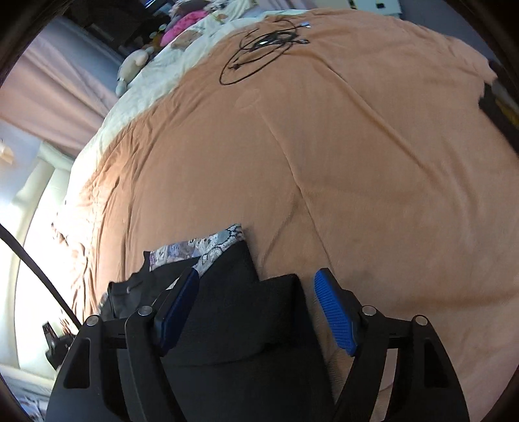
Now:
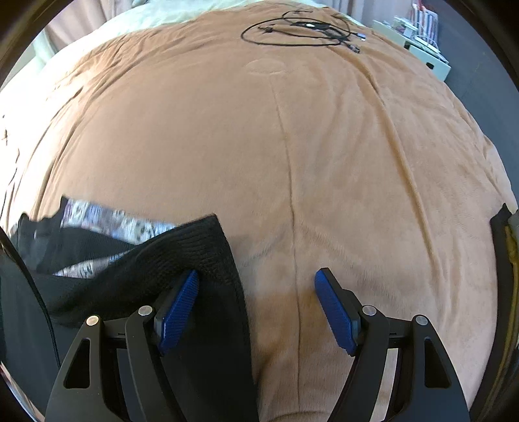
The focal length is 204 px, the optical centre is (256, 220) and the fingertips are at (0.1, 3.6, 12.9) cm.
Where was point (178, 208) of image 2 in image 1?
[229, 217]
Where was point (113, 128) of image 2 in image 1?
[166, 190]
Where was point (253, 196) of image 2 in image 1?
[271, 188]
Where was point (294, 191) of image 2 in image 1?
[294, 173]
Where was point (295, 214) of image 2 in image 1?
[300, 187]
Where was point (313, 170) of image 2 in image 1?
[302, 153]
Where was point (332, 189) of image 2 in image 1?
[320, 157]
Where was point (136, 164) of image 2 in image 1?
[194, 203]
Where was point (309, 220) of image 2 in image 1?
[310, 186]
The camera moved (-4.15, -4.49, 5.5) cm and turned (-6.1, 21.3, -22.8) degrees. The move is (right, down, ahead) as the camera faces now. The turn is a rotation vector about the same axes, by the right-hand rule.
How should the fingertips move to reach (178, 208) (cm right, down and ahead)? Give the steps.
Same point in image 1: (229, 217)
Lens distortion: small
Corrected for the turn = (229, 217) rotated by (6.1, -21.3, 22.8) degrees = (154, 166)
Shift in y = 166 - 208 = -42 px
Pixels from centre = 166 - 220 = -54 px
Depth = (focal length * move down - pixels from centre * move ahead) / shift = (204 * (-4.49) - (-54) * 5.5) / (-42) = (-915.96 - (-297)) / (-42) = -618.96 / (-42) = 14.7 cm
Right of the camera ~ -5.9 cm
Down from the camera ~ -0.9 cm
From the fingertips = (right, down, depth) - fingertips = (-5.9, -0.9, 14.7) - (0.1, 3.6, 12.9) = (-6.0, -4.5, 1.8) cm
Is that point where the fingertips would close? no
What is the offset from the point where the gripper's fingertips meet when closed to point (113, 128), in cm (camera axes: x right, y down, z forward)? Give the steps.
Same point in image 1: (166, 190)
Lens distortion: too large to triangulate
Depth by eye ~ 19.0 cm
Right of the camera ~ -17.9 cm
Down from the camera ~ -11.5 cm
From the fingertips = (right, down, depth) - fingertips = (-17.9, -11.5, 19.0) - (0.1, 3.6, 12.9) = (-18.0, -15.1, 6.1) cm
Is that point where the fingertips would close? no
